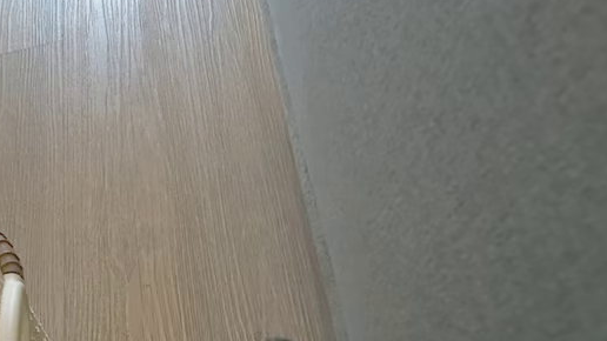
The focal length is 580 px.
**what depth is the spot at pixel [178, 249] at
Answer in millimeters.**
447

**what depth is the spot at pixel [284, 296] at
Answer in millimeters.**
425

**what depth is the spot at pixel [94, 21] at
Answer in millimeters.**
616

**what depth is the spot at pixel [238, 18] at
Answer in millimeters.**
611

